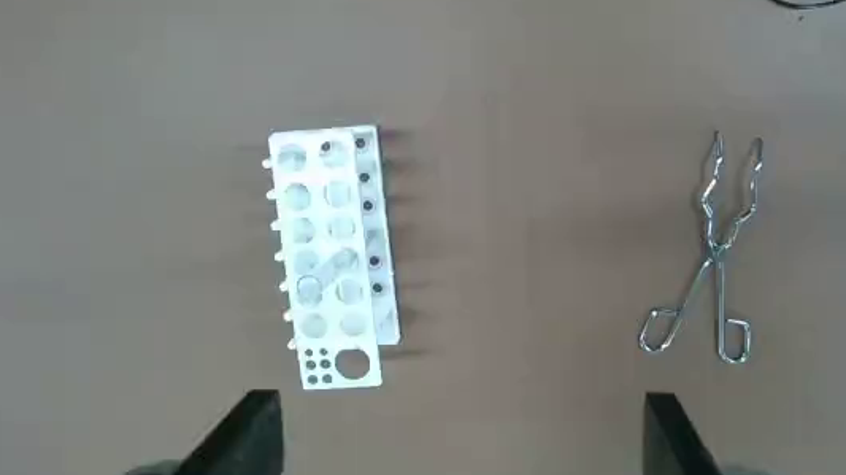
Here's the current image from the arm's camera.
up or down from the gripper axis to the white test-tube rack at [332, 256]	down
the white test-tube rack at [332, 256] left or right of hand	left
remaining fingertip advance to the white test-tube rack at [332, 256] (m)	0.355
